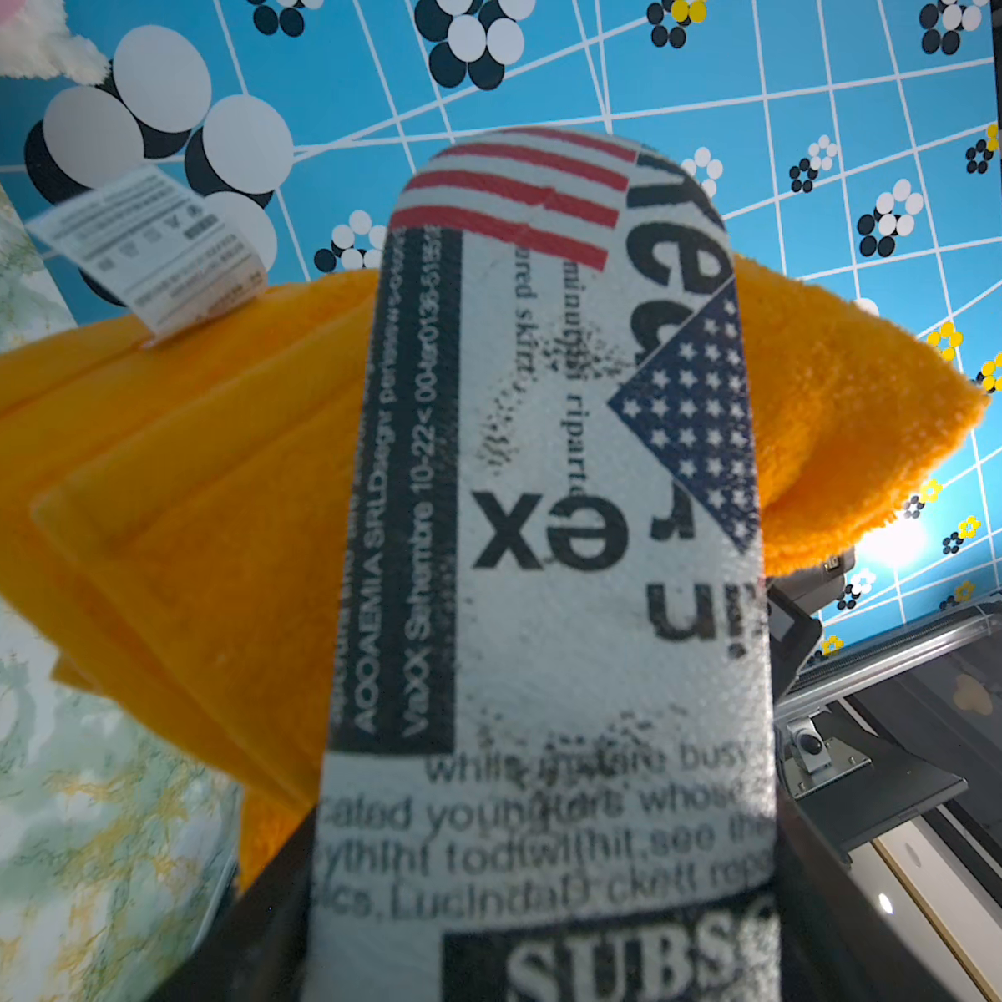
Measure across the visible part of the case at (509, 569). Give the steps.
Actual size ≈ 5.7 cm
Edges: (345, 559), (760, 585)
Size in pixels = √((760 − 345)² + (585 − 559)²) = 416 px
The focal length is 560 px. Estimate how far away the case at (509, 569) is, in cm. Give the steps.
Distance = focal length × actual size / size in pixels = 560 × 5.7 / 416 = 7.7 cm
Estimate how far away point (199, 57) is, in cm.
49.8
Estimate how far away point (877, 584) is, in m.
0.74
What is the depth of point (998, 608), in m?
0.77
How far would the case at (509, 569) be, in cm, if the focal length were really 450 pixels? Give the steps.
Distance = focal length × actual size / size in pixels = 450 × 5.7 / 416 = 6.2 cm
